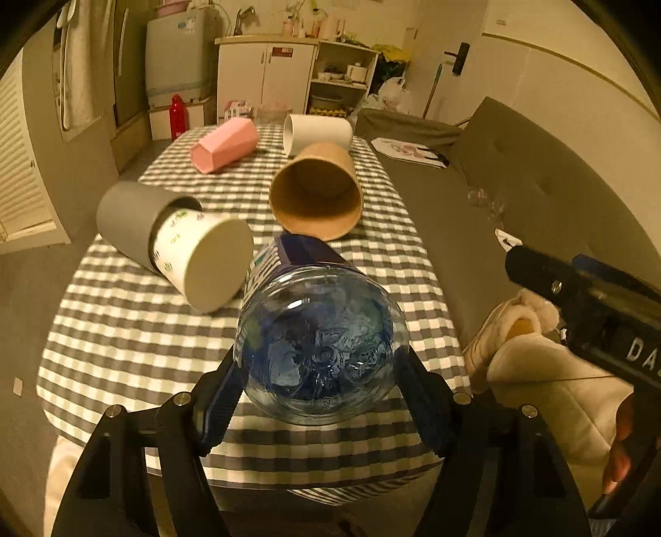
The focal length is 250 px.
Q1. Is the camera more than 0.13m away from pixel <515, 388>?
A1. yes

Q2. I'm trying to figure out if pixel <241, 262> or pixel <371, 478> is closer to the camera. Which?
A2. pixel <371, 478>

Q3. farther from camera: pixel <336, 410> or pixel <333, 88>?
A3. pixel <333, 88>

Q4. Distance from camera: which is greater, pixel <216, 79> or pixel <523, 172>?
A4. pixel <216, 79>

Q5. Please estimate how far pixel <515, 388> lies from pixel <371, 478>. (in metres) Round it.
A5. 0.28m

